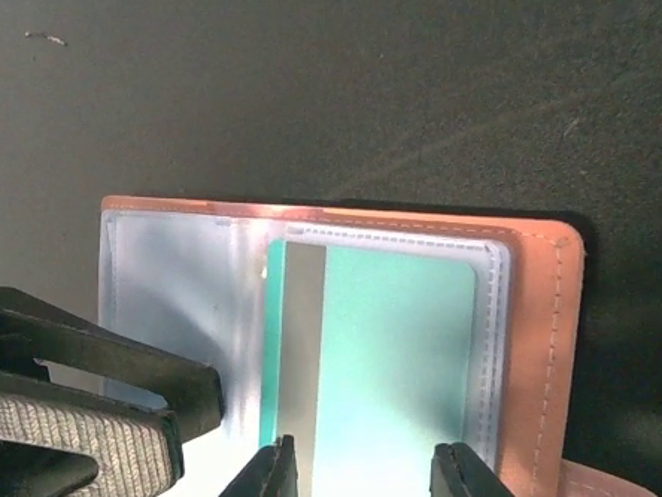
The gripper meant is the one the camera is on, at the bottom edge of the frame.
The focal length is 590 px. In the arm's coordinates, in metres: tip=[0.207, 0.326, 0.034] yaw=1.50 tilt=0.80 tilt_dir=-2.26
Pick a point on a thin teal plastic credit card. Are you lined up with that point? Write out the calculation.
Thin teal plastic credit card: pixel (391, 361)
Where the gripper would land if lowered vertically: (439, 441)
Gap right in the image ≈ -0.011 m
Gap up in the image ≈ 0.014 m
Image right, in the arm's axes = (cos(yaw), sin(yaw)) = (cos(1.50), sin(1.50)) = (0.071, 0.997)
Image up, in the arm's axes = (-sin(yaw), cos(yaw)) = (-0.997, 0.071)
Move = gap right × image right + gap up × image up = -0.011 × (0.071, 0.997) + 0.014 × (-0.997, 0.071) = (-0.015, -0.010) m
New position = tip + move = (0.207, 0.326) + (-0.015, -0.010) = (0.192, 0.316) m
Length of the move = √((-0.015)² + (-0.010)²) = 0.018 m
Lined up (within 0.02 m)? 0.018 < 0.02, so yes
